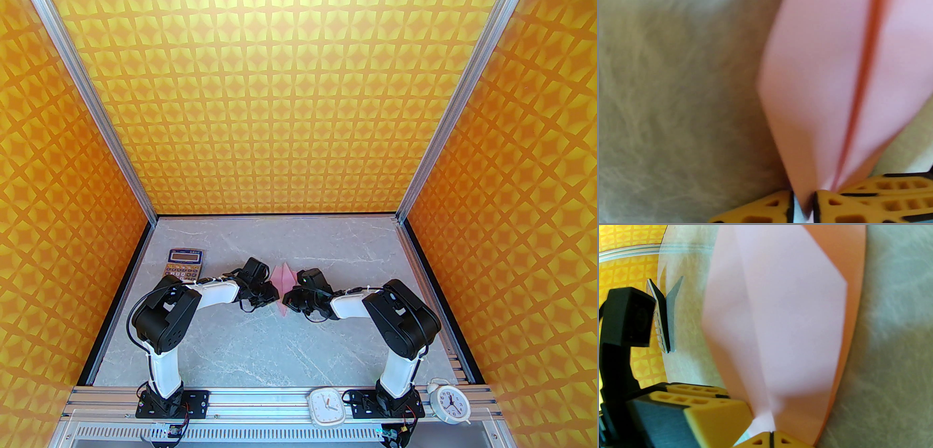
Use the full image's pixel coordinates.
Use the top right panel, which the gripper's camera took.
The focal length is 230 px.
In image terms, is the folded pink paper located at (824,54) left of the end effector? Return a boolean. False
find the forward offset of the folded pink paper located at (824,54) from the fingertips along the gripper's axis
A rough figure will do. 0.01 m.
